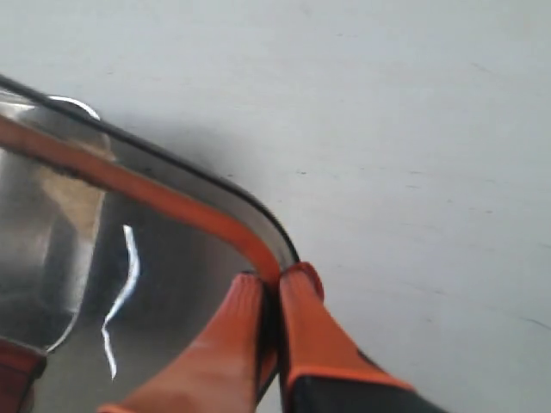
<question>what is distance of pixel (127, 62) to the camera
(A) 21 centimetres
(B) 32 centimetres</question>
<answer>B</answer>
<question>Estimate the camera's range to pixel (204, 14).
(A) 31 centimetres
(B) 57 centimetres
(C) 103 centimetres
(D) 188 centimetres</question>
<answer>A</answer>
<question>Depth to pixel (380, 265), please.
(A) 26 centimetres
(B) 213 centimetres
(C) 52 centimetres
(D) 105 centimetres</question>
<answer>A</answer>
<question>Estimate depth: pixel (270, 274).
(A) 11 centimetres
(B) 105 centimetres
(C) 23 centimetres
(D) 50 centimetres</question>
<answer>A</answer>
<question>Depth to pixel (458, 142), please.
(A) 6 centimetres
(B) 26 centimetres
(C) 54 centimetres
(D) 12 centimetres</question>
<answer>B</answer>
<question>How far away from the viewer does pixel (323, 60) sit?
(A) 73 centimetres
(B) 46 centimetres
(C) 29 centimetres</question>
<answer>C</answer>
